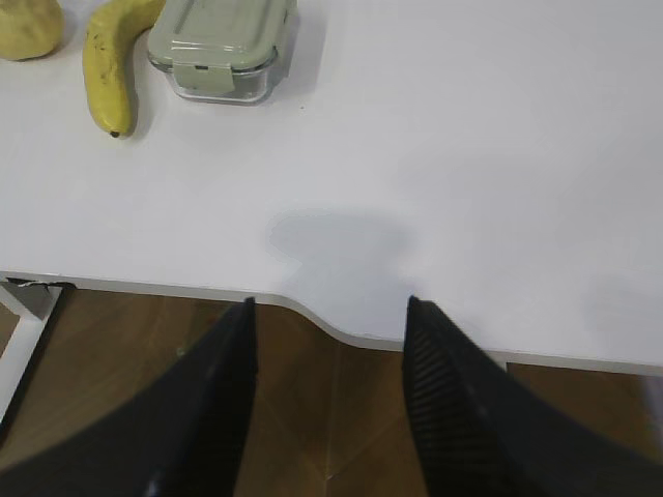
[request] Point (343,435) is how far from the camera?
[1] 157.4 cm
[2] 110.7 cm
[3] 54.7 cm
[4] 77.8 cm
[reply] [2]
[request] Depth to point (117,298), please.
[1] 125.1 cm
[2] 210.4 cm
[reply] [1]
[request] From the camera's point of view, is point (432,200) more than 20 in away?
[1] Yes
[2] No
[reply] [2]
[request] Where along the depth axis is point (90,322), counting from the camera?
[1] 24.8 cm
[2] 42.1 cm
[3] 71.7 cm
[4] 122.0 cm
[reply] [4]
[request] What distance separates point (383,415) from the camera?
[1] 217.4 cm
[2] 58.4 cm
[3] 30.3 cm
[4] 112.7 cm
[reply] [4]
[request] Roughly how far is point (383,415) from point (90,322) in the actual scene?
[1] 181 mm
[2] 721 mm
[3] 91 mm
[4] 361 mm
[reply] [2]
